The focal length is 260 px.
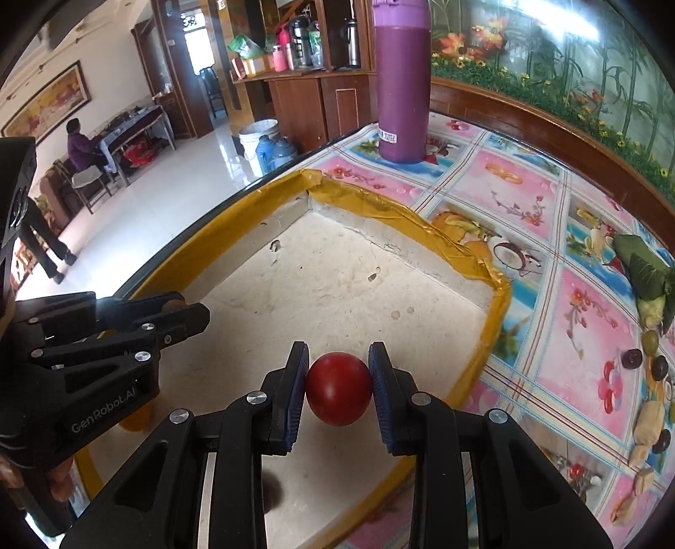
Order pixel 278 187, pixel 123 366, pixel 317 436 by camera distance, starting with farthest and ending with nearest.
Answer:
pixel 278 187 → pixel 317 436 → pixel 123 366

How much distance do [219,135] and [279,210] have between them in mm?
3298

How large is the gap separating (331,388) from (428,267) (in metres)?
0.116

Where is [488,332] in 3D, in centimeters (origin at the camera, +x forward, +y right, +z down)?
(12.1, 8.2, 2.7)

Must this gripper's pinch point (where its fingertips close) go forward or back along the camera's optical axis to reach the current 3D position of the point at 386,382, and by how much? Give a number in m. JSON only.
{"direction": "back", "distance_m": 0.044}

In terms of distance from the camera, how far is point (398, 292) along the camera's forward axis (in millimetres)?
176

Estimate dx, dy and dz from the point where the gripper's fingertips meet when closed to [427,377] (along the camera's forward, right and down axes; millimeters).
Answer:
(11, 54, 20)

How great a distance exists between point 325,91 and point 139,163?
125.33 inches

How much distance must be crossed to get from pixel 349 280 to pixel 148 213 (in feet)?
7.703

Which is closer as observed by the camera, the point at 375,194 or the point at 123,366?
the point at 123,366

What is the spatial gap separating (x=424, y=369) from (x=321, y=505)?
0.101 m

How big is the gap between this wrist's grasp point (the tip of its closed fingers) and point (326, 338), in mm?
35

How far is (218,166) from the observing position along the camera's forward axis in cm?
203.3

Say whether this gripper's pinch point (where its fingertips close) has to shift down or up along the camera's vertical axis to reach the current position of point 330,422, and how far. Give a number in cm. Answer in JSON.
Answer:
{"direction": "down", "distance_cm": 2.4}

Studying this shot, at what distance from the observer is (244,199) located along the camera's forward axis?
182 mm

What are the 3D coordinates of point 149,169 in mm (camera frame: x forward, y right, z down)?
(2447, -2361, -1436)

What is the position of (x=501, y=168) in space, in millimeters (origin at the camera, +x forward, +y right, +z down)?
(268, 219, -150)

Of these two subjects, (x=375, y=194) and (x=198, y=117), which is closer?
(x=375, y=194)

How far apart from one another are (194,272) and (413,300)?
6.33 inches

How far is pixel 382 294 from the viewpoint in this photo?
17.7 centimetres

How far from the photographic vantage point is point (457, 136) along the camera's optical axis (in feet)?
1.037

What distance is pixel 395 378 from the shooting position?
0.289 feet

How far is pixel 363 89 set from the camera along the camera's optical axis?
1.013m

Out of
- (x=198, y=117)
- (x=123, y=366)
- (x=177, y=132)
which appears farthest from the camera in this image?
(x=177, y=132)

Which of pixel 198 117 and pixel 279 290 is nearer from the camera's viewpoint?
pixel 279 290

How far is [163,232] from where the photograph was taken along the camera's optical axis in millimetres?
1557

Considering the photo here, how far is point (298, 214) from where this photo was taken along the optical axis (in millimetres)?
221
